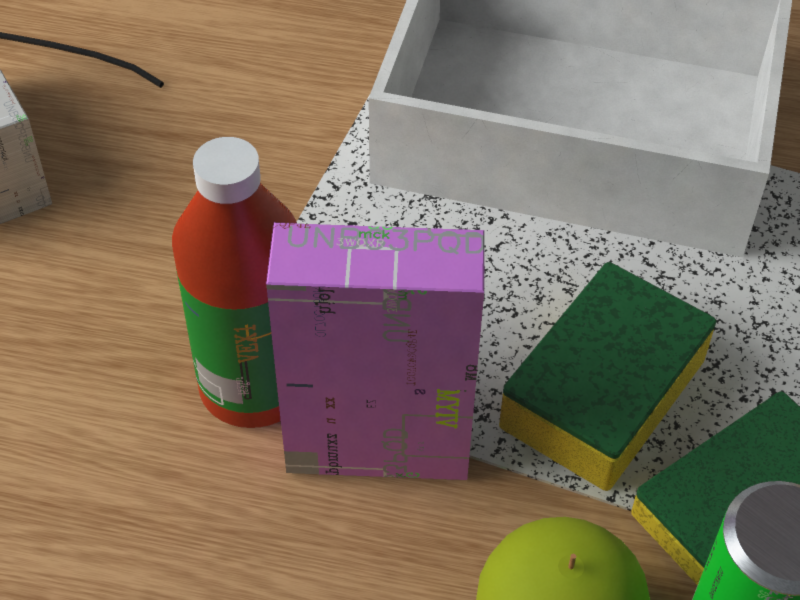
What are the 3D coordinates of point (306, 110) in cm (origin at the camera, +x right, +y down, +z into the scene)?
(-6.1, -12.4, 92.0)

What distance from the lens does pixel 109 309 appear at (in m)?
0.82

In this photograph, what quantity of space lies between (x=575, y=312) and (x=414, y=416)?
0.12 meters

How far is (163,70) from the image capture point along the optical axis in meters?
0.94

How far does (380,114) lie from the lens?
828 millimetres

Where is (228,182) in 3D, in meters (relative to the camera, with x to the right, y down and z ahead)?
(-0.078, -0.053, 0.637)

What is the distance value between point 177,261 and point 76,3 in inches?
14.86

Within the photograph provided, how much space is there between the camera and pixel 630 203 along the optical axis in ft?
2.73

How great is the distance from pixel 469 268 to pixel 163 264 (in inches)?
10.77

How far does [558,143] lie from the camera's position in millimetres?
810

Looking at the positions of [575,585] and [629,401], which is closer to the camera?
[575,585]

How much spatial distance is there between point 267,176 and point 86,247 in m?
0.12

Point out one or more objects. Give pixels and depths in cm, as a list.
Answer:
- bin (594, 85): 93.0 cm
- bottle (230, 282): 66.8 cm

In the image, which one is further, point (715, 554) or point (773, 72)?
point (773, 72)

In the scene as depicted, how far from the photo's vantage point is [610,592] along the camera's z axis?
0.63 m

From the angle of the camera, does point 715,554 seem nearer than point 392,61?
Yes

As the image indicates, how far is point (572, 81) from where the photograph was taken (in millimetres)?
932

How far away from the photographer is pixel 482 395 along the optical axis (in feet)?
2.56
